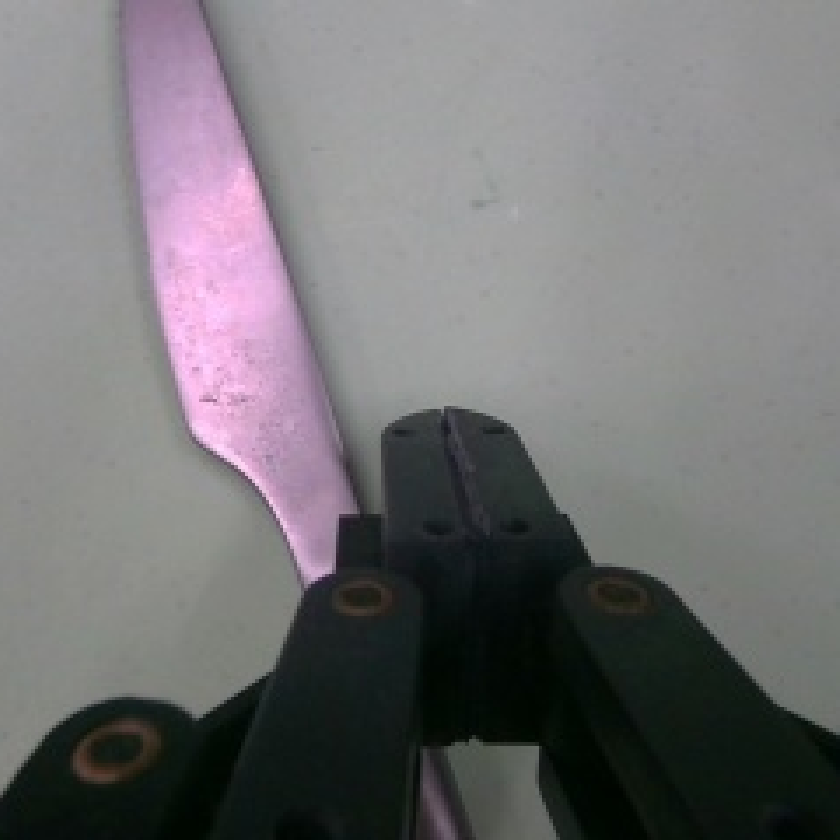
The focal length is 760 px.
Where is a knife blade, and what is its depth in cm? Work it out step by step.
Position in the image: (222, 316)
Endpoints: (158, 310), (285, 270)
Size in pixels = √((285 - 158)² + (310 - 270)²) = 133 px
Actual size ≈ 2.1 cm
Depth = focal length × actual size / size in pixels = 760 × 2.1 / 133 = 12.0 cm
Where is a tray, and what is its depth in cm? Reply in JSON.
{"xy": [729, 264], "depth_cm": 12.2}
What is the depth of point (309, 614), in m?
0.067
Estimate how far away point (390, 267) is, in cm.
12.1
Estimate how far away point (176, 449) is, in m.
0.115
